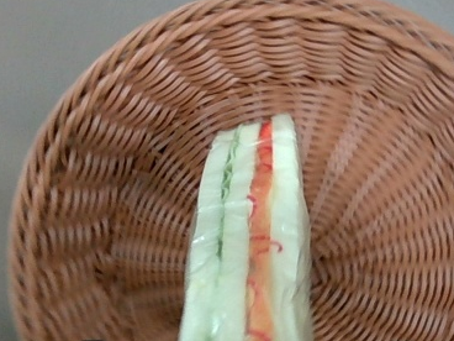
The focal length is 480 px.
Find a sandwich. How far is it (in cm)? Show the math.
Location: (248, 277)
Edge pixels: (186, 278), (310, 272)
Apparent size = sqrt((310 - 186)**2 + (278 - 272)**2) = 124 px
True size ~ 5.5 cm
Depth = focal length * true size / apparent size = 480 * 5.5 / 124 = 21.3 cm
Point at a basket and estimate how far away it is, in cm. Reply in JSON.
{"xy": [444, 203], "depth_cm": 28.2}
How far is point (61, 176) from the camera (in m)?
0.251
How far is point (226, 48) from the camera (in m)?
0.251
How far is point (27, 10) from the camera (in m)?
0.283
